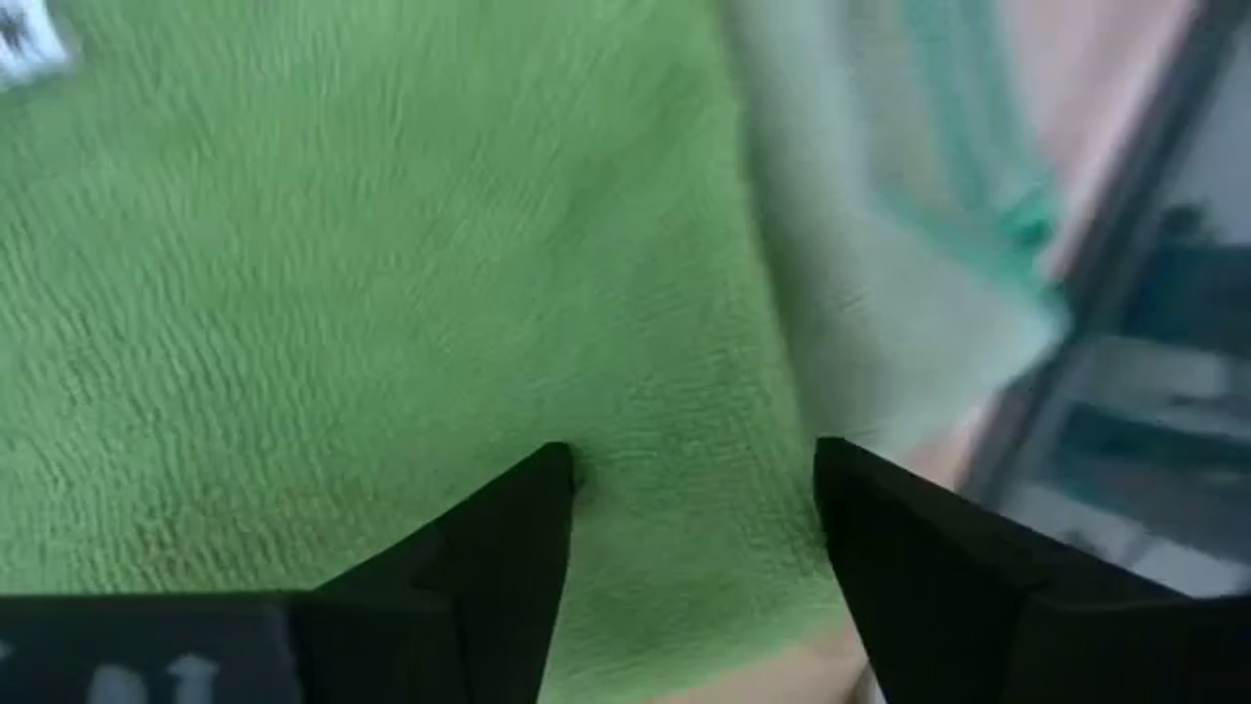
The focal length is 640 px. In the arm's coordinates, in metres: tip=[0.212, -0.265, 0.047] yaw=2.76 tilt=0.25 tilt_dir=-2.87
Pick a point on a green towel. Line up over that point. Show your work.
Green towel: at (380, 263)
Spot straight below the gripper: (689, 468)
Offset right in the image ~ -0.051 m
Offset up in the image ~ 0.036 m
Image right, in the arm's axes = (cos(yaw), sin(yaw)) = (cos(2.76), sin(2.76)) = (-0.928, 0.372)
Image up, in the arm's axes = (-sin(yaw), cos(yaw)) = (-0.372, -0.928)
Move = offset right * image right + offset up * image up = -0.051 * (-0.928, 0.372) + 0.036 * (-0.372, -0.928) = (0.034, -0.052) m
Goal = tip + move = (0.212, -0.265) + (0.034, -0.052) = (0.246, -0.317) m
Length of the move = sqrt(0.034**2 + (-0.052)**2) = 0.062 m
Lined up to begin with (within 0.02 m)? 0.062 >= 0.02, so no
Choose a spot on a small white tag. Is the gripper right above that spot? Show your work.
Small white tag: at (36, 55)
Spot straight below the gripper: (689, 468)
Offset right in the image ~ -0.096 m
Offset up in the image ~ 0.066 m
Image right, in the arm's axes = (cos(yaw), sin(yaw)) = (cos(2.76), sin(2.76)) = (-0.928, 0.372)
Image up, in the arm's axes = (-sin(yaw), cos(yaw)) = (-0.372, -0.928)
Move = offset right * image right + offset up * image up = -0.096 * (-0.928, 0.372) + 0.066 * (-0.372, -0.928) = (0.065, -0.097) m
Goal = tip + move = (0.212, -0.265) + (0.065, -0.097) = (0.277, -0.362) m
Length of the move = sqrt(0.065**2 + (-0.097)**2) = 0.117 m
Lined up (within 0.02 m)? 0.117 >= 0.02, so no
